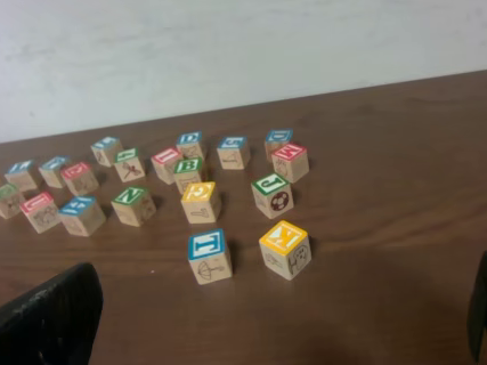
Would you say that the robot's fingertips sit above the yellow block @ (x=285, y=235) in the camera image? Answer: Nope.
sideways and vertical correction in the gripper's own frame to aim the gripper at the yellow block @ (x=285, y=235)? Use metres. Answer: Go 0.003 m to the right and 0.113 m down.
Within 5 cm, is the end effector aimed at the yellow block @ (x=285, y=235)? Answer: nope
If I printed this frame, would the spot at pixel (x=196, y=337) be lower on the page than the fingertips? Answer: Yep.
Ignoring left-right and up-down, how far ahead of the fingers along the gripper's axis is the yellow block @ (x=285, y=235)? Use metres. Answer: About 0.178 m, forward only.
